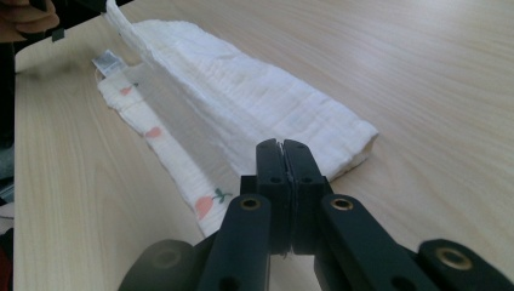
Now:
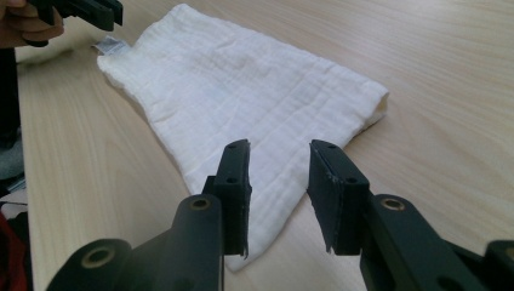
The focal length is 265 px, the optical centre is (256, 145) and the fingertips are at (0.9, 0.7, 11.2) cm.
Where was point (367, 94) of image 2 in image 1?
[359, 130]
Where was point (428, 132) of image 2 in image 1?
[410, 178]
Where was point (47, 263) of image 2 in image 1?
out of view
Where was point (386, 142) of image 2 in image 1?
[368, 186]
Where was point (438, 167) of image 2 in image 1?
[416, 217]
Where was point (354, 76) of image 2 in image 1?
[348, 112]
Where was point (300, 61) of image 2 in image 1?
[297, 88]
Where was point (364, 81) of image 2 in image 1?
[356, 118]
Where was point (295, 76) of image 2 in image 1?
[291, 102]
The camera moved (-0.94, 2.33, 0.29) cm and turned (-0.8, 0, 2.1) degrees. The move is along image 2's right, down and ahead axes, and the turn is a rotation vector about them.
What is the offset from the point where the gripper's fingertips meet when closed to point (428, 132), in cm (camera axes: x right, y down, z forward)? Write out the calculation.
Match in image 1: (410, 178)
Lens distortion: small
Without the rotation = (410, 178) rotated by (0.8, 0, -2.1) degrees = (411, 169)
Disparity in y = 169 − 132 = 37 px
Pixels from centre = 169 − 145 = 24 px
Depth = (focal length × move down − pixels from centre × move ahead) / disparity = (265 × 2.33 − 24 × 0.29) / 37 = (617.45 − 6.96) / 37 = 610.49 / 37 = 16.5 cm
Right of the camera = (x − centre x) × depth / focal length = (428 − 256) × 16.5 / 265 = 10.7 cm
Down from the camera = (y − centre y) × depth / focal length = (132 − 145) × 16.5 / 265 = -0.8 cm
Offset = (right, down, depth) − fingertips = (10.7, -0.8, 16.5) − (0.9, 0.7, 11.2) = (9.8, -1.5, 5.3) cm
Between the fingers? no
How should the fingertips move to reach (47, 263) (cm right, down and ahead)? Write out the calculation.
Match in image 1: out of view, so can't triangulate
Estimated depth ≈ 16.6 cm
Right of the camera ≈ -13.2 cm
Down from the camera ≈ 7.5 cm
Offset = (right, down, depth) − fingertips = (-13.2, 7.5, 16.6) − (0.9, 0.7, 11.2) = (-14.1, 6.8, 5.4) cm
Between the fingers? no
